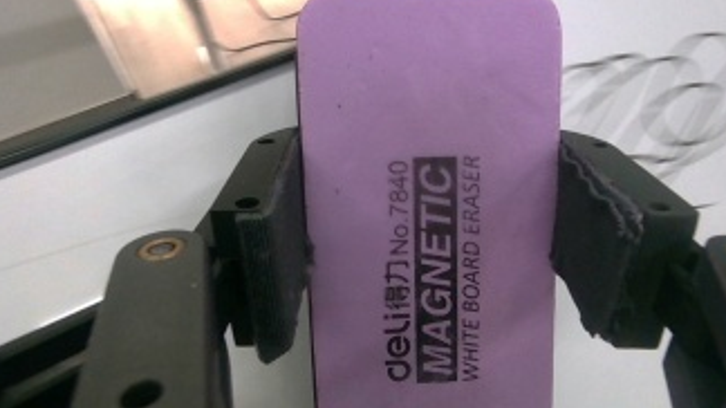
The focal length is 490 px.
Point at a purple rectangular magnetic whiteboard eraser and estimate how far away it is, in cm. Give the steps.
Location: (431, 61)
Opposite edges: (310, 233), (550, 233)
Size in the image = 550 - 310 = 240 px
Real size ≈ 5.2 cm
Distance from the camera = focal length · real size / size in the image = 490 · 5.2 / 240 = 10.6 cm
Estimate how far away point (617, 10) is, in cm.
15.4
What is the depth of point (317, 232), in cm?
10.4
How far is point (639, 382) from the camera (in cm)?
16.8
